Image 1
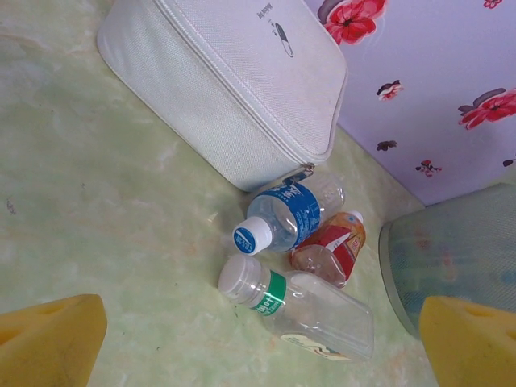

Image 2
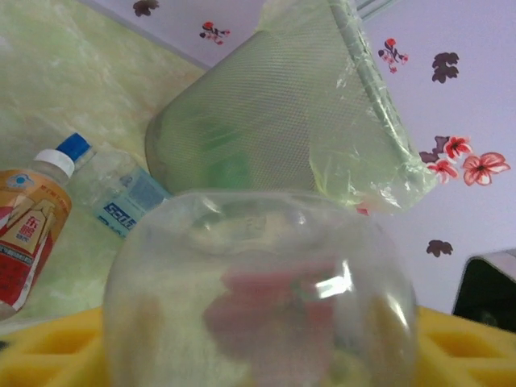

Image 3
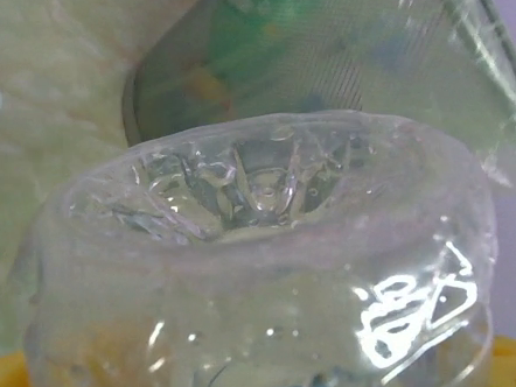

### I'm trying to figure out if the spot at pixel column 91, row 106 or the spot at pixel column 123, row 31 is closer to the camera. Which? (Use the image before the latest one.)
spot at pixel column 91, row 106

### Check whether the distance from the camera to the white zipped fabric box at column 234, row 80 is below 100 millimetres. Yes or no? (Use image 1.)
no

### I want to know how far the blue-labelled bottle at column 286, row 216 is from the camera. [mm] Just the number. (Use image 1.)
294

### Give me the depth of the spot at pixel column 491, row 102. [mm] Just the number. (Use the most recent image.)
238

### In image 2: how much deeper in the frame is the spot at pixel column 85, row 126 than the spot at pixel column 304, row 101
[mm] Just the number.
61

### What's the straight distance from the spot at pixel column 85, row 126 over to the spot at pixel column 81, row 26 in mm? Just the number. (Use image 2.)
150

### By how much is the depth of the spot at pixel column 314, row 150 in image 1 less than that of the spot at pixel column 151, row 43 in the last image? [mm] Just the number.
180

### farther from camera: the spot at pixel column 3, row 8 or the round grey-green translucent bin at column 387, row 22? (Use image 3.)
spot at pixel column 3, row 8

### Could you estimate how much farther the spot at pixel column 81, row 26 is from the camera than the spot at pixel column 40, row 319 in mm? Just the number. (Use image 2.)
151

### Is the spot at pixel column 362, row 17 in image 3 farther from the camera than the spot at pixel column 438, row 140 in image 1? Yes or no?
no

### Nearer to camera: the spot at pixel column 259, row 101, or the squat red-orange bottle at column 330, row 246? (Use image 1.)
spot at pixel column 259, row 101

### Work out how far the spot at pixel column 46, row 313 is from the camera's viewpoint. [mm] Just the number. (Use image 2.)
255

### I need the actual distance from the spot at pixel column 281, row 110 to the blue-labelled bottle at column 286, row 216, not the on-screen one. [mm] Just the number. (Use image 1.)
96

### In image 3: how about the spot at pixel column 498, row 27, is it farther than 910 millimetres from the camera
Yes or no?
no

